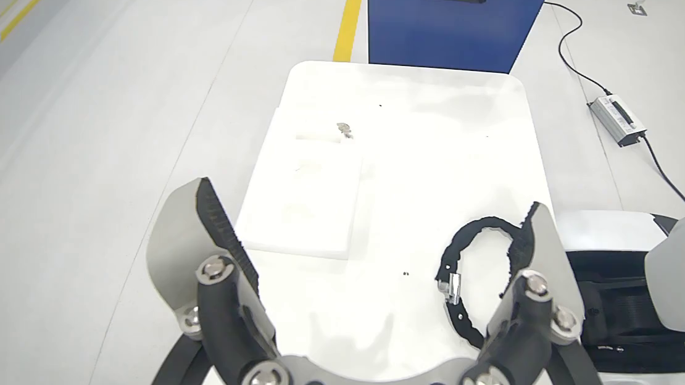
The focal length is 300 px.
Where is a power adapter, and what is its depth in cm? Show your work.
Position in the image: (618, 121)
Edges: (599, 97), (637, 142)
Span in the image = sqrt((637 - 599)**2 + (142 - 97)**2) = 59 px
Real span ~ 29.5 cm
Distance = focal length * real span / span in the image = 300 * 29.5 / 59 = 150.0 cm
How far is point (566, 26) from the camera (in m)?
1.91
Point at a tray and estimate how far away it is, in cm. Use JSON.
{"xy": [301, 217], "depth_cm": 52.6}
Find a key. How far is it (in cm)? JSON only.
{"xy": [342, 129], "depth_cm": 62.0}
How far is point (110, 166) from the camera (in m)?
1.29
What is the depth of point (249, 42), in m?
1.71
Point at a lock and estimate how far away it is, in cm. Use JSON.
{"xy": [454, 289], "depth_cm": 47.3}
